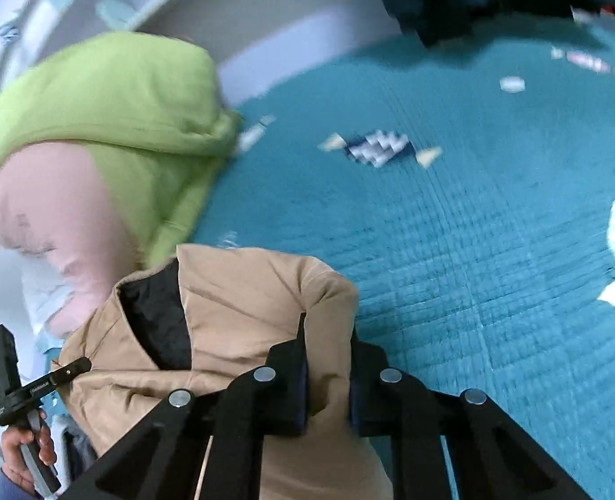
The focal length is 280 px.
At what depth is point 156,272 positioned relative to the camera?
26.0 centimetres

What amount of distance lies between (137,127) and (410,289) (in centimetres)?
41.0

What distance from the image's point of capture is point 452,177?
0.749ft

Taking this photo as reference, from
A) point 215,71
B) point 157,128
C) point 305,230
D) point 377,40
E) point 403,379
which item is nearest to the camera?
point 403,379

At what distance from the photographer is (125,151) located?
0.324 m

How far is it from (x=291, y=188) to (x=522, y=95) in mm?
335

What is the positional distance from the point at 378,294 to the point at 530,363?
0.129 meters

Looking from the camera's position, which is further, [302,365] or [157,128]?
[157,128]

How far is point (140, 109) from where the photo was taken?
1.037 feet

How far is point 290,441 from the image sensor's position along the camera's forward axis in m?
0.069

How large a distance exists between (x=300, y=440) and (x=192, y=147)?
451mm

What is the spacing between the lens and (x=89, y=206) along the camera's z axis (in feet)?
0.968

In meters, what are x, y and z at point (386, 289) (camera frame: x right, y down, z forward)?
(0.062, 0.031, 0.208)

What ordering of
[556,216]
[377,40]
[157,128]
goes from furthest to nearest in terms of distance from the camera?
[377,40] → [157,128] → [556,216]

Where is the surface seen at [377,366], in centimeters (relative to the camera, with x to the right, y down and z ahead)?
(2.2, 3.8, 8.2)

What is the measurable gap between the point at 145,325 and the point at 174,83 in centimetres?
36.3

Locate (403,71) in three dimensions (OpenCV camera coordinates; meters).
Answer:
(0.158, -0.303, 0.373)

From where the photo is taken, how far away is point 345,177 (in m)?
0.300

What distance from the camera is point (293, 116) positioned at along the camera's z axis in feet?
1.475

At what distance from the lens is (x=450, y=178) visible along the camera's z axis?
0.229 metres

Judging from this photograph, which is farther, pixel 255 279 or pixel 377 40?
pixel 377 40

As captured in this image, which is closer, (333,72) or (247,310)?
(247,310)

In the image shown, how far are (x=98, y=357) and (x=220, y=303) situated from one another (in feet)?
0.739
